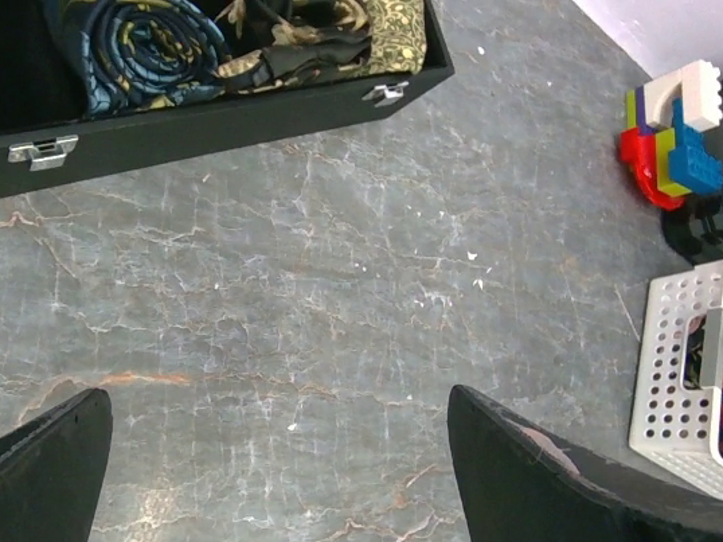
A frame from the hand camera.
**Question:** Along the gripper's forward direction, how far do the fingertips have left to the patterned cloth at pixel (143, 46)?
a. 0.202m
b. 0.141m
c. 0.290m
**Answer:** a

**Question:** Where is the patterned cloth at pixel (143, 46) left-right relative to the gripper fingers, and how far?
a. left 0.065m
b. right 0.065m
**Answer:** a

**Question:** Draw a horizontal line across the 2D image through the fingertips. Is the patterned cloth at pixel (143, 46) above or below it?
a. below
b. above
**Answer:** b

